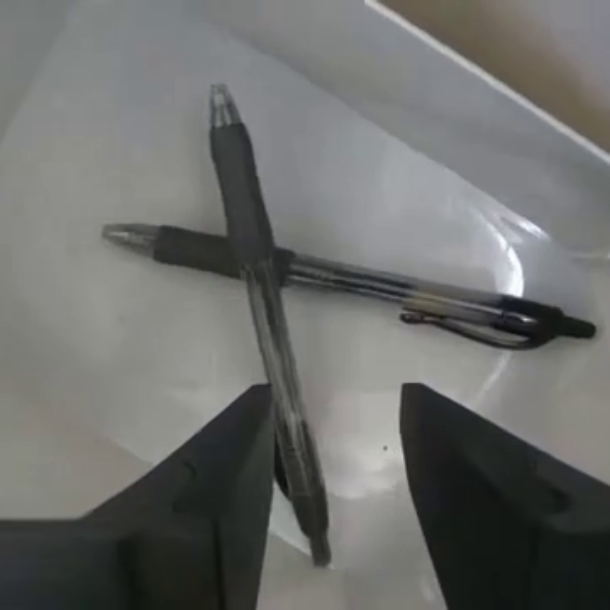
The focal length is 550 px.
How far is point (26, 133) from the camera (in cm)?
15.8
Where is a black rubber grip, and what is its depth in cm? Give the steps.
Location: (251, 238)
Endpoints: (224, 127), (256, 261)
Apparent span = √((256 − 224)² + (261 − 127)²) = 138 px
Real span ≈ 3.5 cm
Distance from the camera = focal length × real span / apparent span = 550 × 3.5 / 138 = 13.9 cm
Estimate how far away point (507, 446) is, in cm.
7.6
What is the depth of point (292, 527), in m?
0.171
